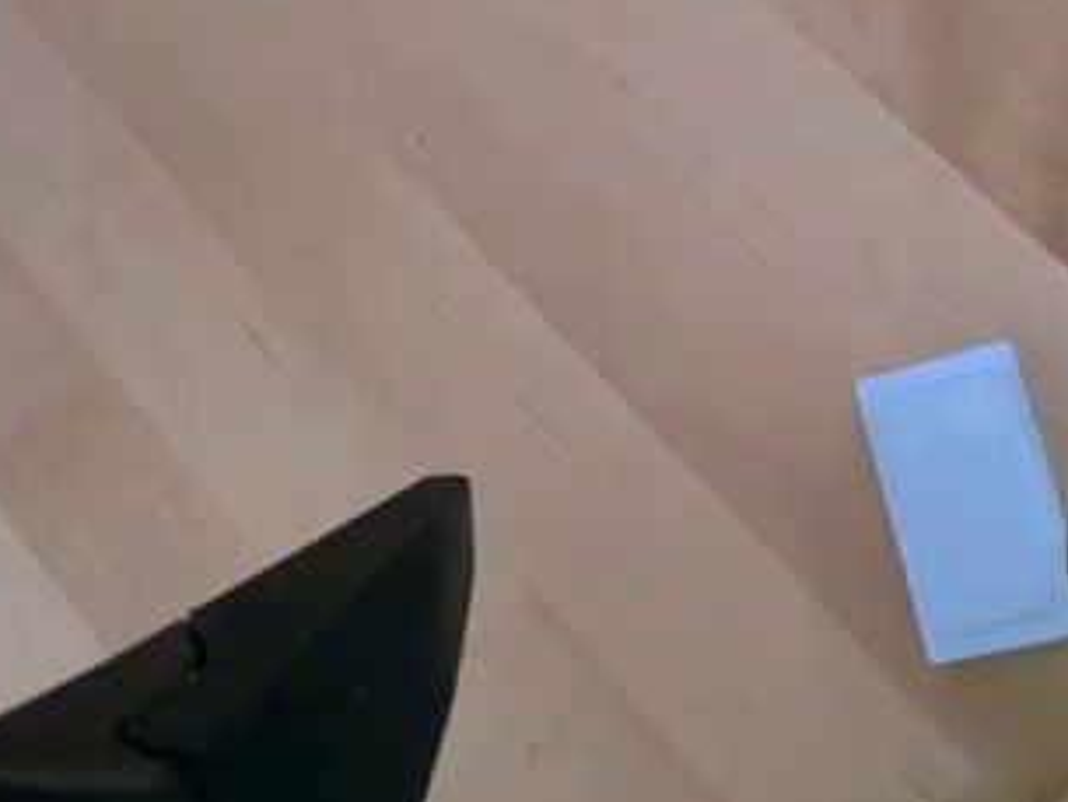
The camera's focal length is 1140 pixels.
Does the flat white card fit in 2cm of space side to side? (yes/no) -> No.
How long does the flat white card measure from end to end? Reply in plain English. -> My estimate is 6.2cm.
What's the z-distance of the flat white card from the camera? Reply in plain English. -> 23.9cm, roughly.
